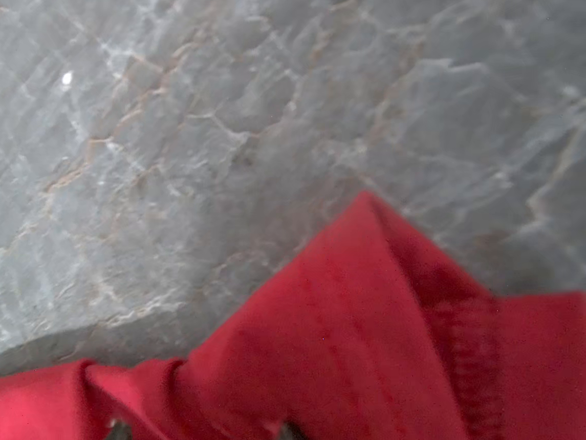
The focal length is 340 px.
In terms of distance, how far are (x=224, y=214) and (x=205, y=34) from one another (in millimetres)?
52

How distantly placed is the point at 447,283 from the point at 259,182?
0.169ft

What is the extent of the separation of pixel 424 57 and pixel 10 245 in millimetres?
157

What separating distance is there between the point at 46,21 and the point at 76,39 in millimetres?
18

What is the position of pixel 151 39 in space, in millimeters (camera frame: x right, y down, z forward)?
(-47, -55, 108)

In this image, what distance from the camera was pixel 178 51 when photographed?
0.348 feet

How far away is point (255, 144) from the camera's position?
3.98 inches

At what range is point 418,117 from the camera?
0.093 m

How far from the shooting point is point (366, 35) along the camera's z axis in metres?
0.095

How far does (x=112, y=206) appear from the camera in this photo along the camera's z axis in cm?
11.1

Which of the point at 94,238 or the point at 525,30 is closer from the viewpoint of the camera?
the point at 525,30

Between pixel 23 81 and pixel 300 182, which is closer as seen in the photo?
pixel 300 182

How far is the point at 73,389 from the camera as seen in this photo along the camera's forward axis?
0.104m

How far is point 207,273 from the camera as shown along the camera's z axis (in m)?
0.104

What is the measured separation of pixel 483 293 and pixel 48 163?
0.143 metres

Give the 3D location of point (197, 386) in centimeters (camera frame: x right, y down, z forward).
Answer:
(-2.9, 4.8, 9.8)

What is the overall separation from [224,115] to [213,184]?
0.064 ft

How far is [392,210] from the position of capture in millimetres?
94

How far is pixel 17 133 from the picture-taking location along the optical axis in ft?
0.397

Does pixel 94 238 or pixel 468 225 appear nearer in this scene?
pixel 468 225

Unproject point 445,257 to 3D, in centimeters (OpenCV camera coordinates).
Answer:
(3.3, 0.8, 9.0)
